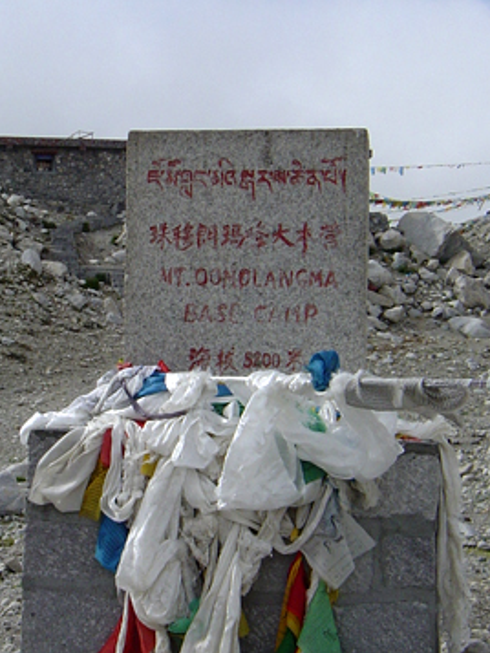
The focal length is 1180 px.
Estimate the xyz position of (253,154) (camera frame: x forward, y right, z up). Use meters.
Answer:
(5.95, 0.04, 0.87)

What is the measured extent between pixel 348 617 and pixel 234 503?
27.5 inches

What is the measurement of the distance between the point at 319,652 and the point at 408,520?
0.63 meters

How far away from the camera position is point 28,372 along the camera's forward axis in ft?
63.3

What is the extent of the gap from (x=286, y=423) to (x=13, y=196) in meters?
23.4

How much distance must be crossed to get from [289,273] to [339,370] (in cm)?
114

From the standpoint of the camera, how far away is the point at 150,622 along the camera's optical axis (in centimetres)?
467

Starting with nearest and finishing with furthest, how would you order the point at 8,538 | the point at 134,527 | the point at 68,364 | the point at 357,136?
the point at 134,527
the point at 357,136
the point at 8,538
the point at 68,364

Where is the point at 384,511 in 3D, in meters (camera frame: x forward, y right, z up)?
(4.78, 0.55, -0.73)

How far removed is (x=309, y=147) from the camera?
5930 millimetres

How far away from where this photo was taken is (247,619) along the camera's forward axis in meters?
4.78

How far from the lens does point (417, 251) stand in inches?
995

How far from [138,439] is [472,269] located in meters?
20.5

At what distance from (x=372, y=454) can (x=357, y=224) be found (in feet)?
5.29

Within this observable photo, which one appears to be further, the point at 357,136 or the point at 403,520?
the point at 357,136

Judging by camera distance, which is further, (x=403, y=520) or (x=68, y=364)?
(x=68, y=364)

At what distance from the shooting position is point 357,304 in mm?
5903

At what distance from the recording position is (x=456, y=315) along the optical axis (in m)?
22.4

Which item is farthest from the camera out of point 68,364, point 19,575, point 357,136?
point 68,364

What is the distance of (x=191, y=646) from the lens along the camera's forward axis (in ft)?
15.2

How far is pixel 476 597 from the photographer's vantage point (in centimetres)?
790

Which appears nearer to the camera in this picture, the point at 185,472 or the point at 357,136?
the point at 185,472

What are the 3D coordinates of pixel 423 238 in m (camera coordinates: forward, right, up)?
(25.46, 3.78, 1.88)
